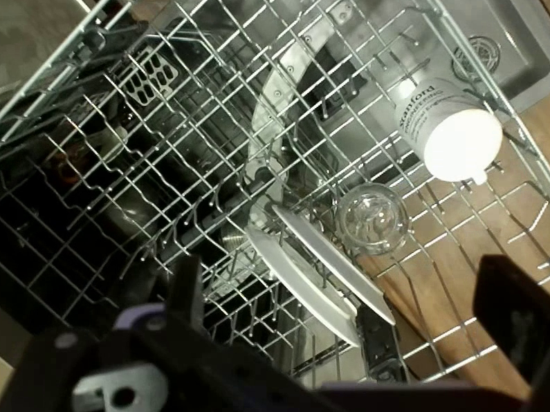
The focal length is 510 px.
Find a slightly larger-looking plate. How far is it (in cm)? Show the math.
Pixel: (291, 269)
Edges: (248, 226), (359, 337)
Span in the image = sqrt((359 - 248)**2 + (337 - 226)**2) = 157 px
True span ~ 18.4 cm
Distance = focal length * true span / span in the image = 510 * 18.4 / 157 = 59.8 cm
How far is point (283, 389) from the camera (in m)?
0.087
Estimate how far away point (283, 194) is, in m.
0.698
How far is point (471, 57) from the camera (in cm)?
46.6
